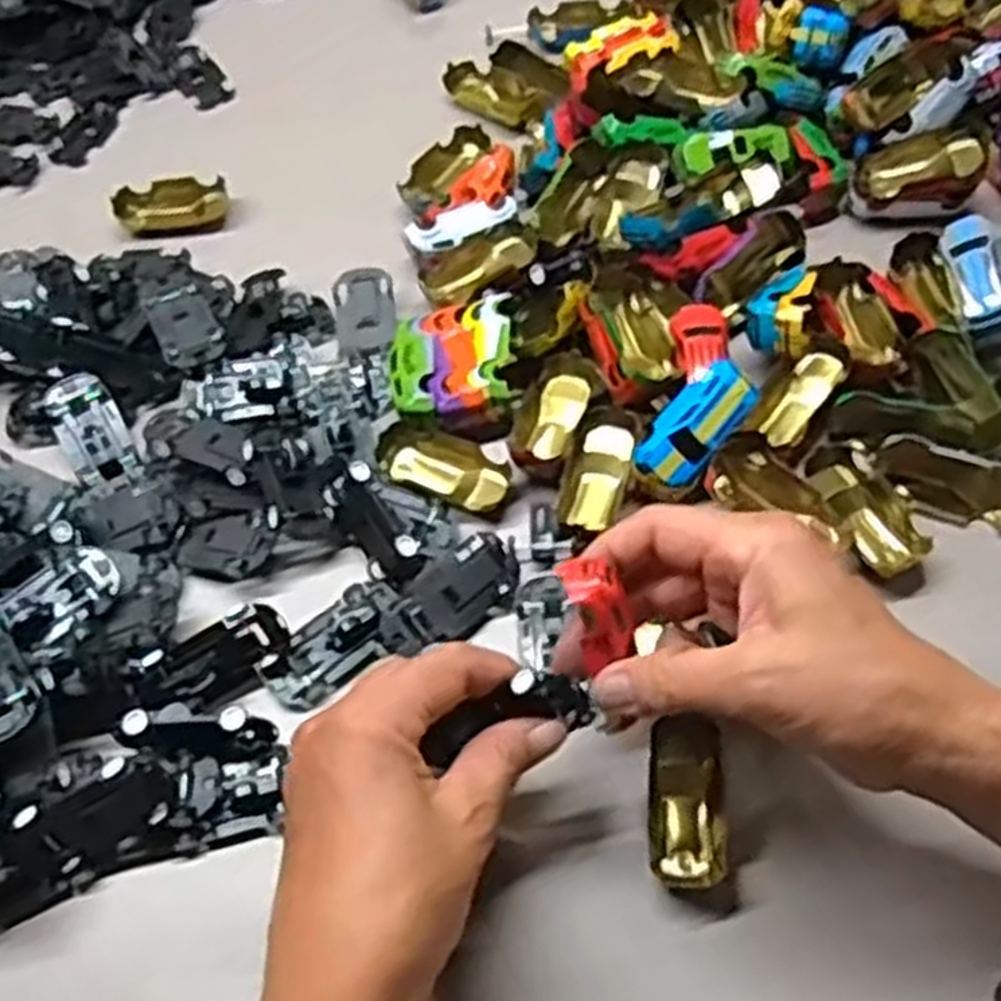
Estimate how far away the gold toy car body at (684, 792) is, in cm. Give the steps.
Endpoints: (680, 715), (690, 891)
True size ≈ 6.9 cm
Size in the image = √((690 − 680)² + (891 − 715)²) = 176 px
Focal length ≈ 1070 px
Depth = focal length × true size / size in the image = 1070 × 6.9 / 176 = 41.9 cm
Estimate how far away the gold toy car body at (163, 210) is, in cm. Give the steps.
Endpoints: (112, 212), (229, 200)
True size ≈ 6.8 cm
Size in the image = √((229 − 112)² + (212 − 200)²) = 118 px
Depth = focal length × true size / size in the image = 1070 × 6.8 / 118 = 61.7 cm
